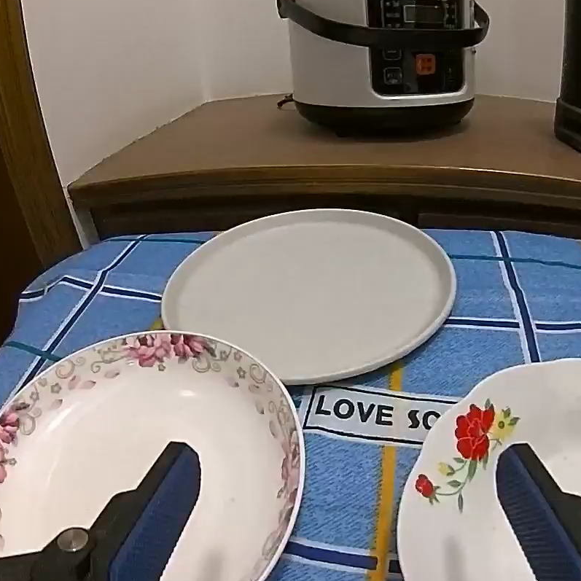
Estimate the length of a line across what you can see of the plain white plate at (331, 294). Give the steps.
Physical size ≈ 19.8 cm
Opposite edges: (163, 321), (454, 272)
Size in pixels = √((454 - 163)² + (321 - 272)²) = 295 px
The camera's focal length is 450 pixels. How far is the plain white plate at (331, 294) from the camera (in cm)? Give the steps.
Depth = focal length × physical size / size in pixels = 450 × 19.8 / 295 = 30.2 cm
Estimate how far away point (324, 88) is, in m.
0.41
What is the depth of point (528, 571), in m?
0.15
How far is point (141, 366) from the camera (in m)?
0.23
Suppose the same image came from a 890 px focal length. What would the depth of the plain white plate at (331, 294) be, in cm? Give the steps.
Depth = focal length × physical size / size in pixels = 890 × 19.8 / 295 = 59.7 cm
